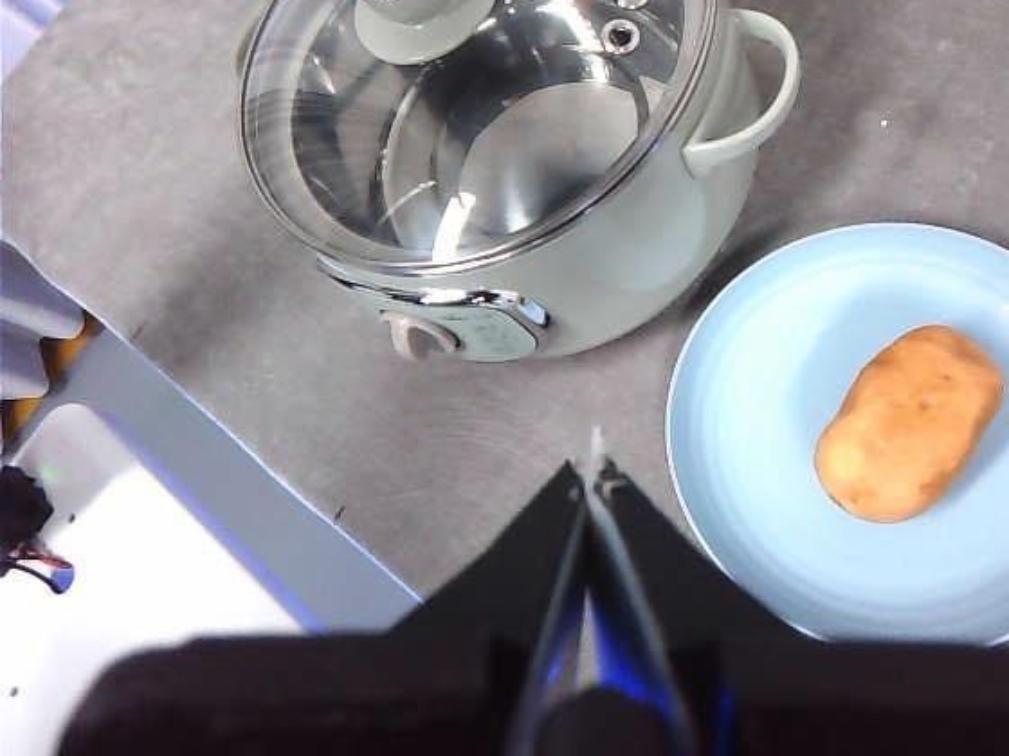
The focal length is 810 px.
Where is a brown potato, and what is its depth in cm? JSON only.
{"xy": [914, 414], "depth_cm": 33.9}
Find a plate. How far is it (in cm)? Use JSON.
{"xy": [979, 567], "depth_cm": 35.9}
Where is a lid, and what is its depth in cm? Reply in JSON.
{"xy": [471, 62], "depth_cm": 48.6}
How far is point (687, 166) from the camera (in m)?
0.351
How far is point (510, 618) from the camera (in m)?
0.082
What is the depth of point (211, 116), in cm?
62.4
